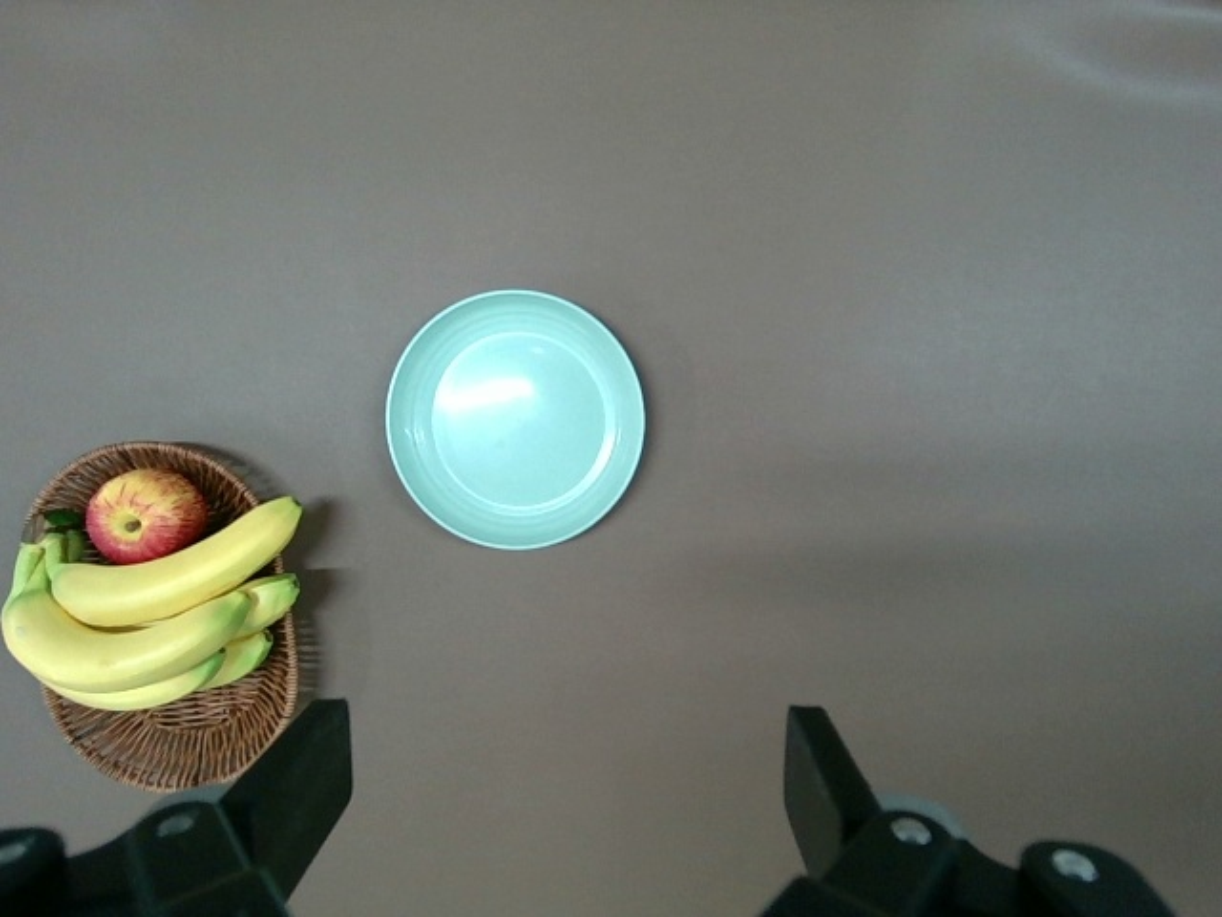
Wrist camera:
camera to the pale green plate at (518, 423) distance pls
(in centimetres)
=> Its depth is about 58.5 centimetres.
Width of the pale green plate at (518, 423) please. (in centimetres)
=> Looks like 20.0 centimetres.
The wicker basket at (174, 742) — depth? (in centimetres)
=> 59.7 centimetres, roughly.
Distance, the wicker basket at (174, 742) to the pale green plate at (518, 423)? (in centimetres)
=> Approximately 38.3 centimetres.
